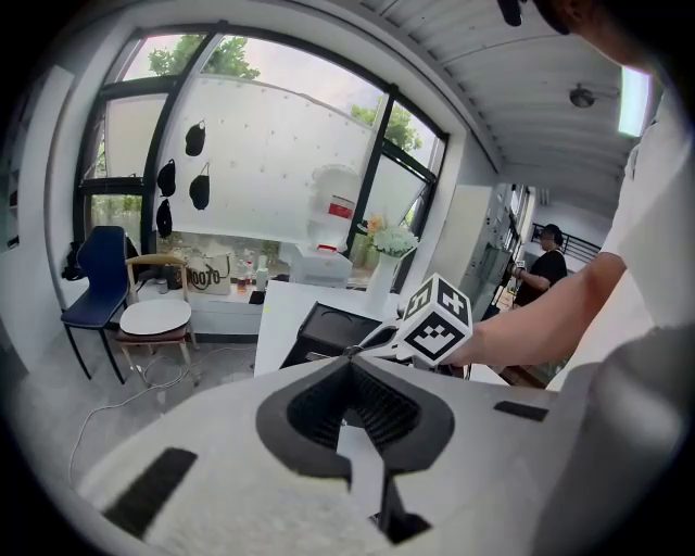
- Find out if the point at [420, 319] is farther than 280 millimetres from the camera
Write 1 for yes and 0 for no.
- 0
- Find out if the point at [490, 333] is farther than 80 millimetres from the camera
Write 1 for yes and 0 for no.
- 1
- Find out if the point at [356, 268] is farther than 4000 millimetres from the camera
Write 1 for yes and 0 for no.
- 0
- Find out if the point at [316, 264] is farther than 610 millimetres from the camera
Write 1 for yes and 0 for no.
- 1
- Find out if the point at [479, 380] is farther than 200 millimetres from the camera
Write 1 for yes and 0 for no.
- 1
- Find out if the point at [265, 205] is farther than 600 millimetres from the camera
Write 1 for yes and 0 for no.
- 1
